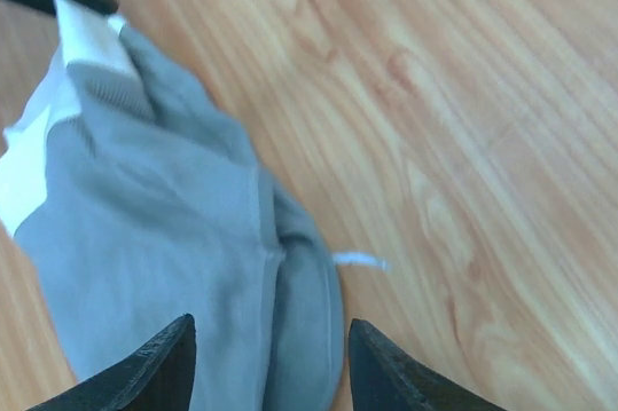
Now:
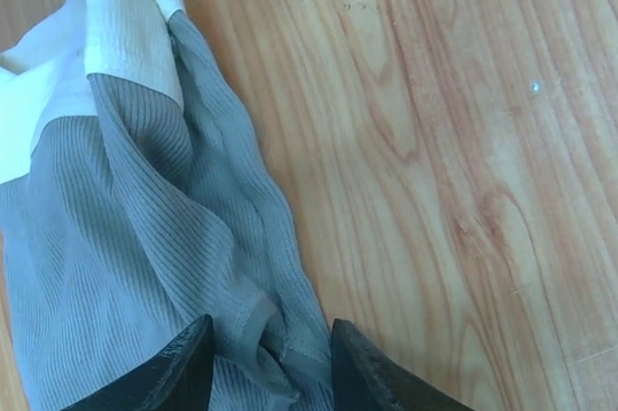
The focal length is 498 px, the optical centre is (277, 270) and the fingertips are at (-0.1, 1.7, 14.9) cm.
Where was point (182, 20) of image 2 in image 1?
[130, 32]
